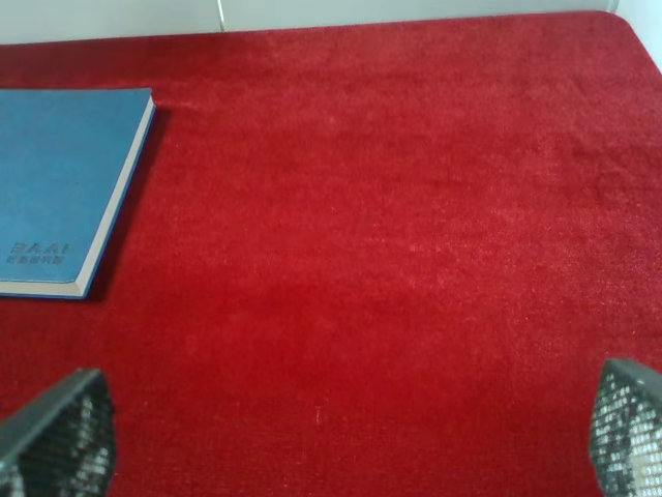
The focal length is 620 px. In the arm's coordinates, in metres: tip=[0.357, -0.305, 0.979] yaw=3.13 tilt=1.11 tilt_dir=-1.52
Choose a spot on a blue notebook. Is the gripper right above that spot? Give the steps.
Blue notebook: at (62, 186)
Where the gripper would land: below the picture
Offset right in the picture: about -0.228 m
Offset up in the picture: about 0.293 m
Picture right, in the arm's axes = (cos(yaw), sin(yaw)) = (cos(3.13), sin(3.13)) = (-1.000, 0.012)
Picture up, in the arm's axes = (-sin(yaw), cos(yaw)) = (-0.012, -1.000)
Move = offset right * picture right + offset up * picture up = -0.228 * (-1.000, 0.012) + 0.293 * (-0.012, -1.000) = (0.224, -0.296) m
New position = tip + move = (0.357, -0.305) + (0.224, -0.296) = (0.581, -0.601) m
Length of the move = sqrt(0.224^2 + (-0.296)^2) = 0.371 m
Lined up (within 0.02 m)? 0.371 >= 0.02, so no
